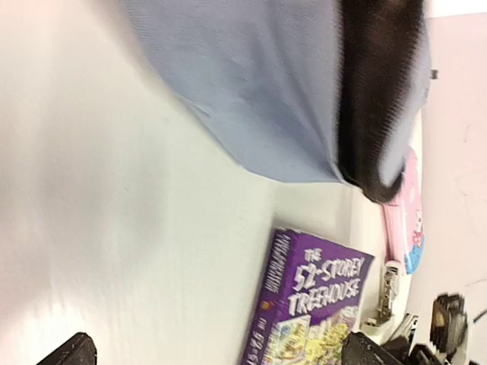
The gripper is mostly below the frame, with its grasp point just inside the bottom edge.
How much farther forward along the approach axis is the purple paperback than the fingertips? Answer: Estimated 10.7 cm.
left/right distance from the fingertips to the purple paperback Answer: For the purple paperback: 6.8 cm right.
